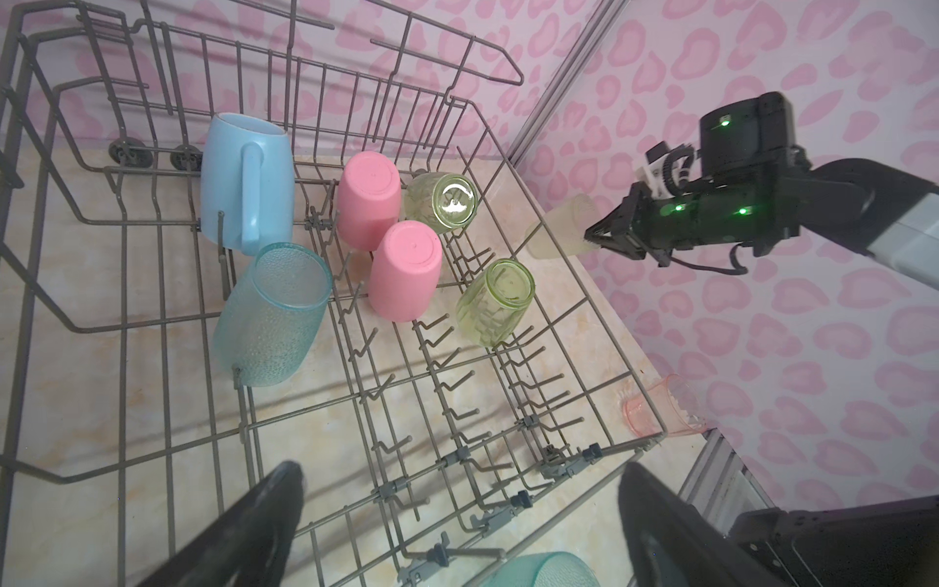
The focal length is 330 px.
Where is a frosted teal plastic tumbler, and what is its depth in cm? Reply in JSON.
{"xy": [275, 306], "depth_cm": 23.2}
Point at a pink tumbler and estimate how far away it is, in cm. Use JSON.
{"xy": [406, 265], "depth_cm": 31.4}
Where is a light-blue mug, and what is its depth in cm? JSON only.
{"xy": [246, 157], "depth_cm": 28.2}
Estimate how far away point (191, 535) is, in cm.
25.8
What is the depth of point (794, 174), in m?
0.279
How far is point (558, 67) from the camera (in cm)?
71.4
